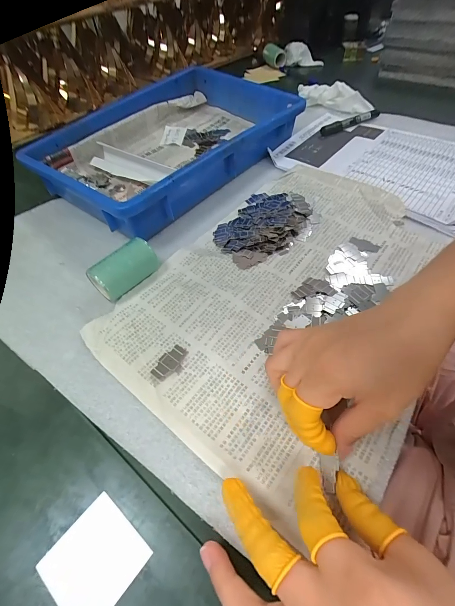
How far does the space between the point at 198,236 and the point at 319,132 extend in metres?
0.32

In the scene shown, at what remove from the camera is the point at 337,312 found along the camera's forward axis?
277 mm

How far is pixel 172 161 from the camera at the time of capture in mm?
459

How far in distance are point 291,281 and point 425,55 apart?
66.2 centimetres

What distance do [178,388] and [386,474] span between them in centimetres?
16.8

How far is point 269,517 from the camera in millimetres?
192

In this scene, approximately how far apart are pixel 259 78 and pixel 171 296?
0.72 metres

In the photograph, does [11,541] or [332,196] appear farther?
[332,196]

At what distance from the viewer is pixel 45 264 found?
1.116 ft

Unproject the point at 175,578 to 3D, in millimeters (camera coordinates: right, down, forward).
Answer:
(-32, 169, 177)

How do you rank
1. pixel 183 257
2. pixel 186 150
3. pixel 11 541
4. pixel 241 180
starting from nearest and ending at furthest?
pixel 11 541
pixel 183 257
pixel 241 180
pixel 186 150

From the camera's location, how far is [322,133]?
495 mm

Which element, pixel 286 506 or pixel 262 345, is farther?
pixel 262 345

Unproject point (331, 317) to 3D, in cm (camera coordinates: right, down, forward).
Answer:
(9.8, 1.3, 27.5)

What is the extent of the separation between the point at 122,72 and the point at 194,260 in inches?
22.09

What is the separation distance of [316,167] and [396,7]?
1.539 feet

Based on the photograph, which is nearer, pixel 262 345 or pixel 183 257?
pixel 262 345

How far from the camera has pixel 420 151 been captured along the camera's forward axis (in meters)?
0.44

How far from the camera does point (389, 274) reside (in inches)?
12.29

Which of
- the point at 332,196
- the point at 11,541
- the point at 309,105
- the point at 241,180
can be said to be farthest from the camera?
the point at 309,105

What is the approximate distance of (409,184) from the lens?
0.40 m

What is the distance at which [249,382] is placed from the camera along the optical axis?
0.818 feet

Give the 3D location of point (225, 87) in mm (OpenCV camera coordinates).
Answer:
(-3, -379, 509)
